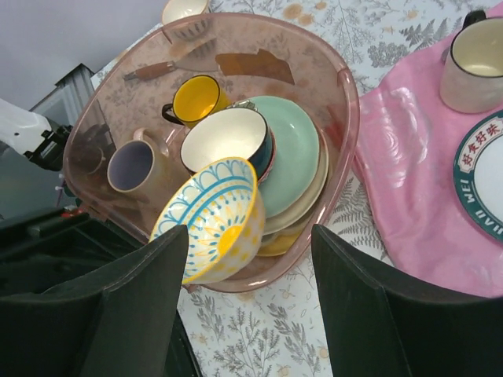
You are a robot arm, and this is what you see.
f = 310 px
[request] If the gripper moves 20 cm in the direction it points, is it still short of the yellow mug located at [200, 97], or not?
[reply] yes
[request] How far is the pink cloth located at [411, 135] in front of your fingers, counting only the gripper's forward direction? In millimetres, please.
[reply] ~259 mm
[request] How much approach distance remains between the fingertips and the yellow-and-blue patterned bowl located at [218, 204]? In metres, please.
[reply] ~0.095 m
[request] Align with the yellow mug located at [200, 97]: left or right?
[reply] left
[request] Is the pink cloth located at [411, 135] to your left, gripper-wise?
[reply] no
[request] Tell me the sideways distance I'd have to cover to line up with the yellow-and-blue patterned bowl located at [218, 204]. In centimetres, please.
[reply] left by 3.0 cm
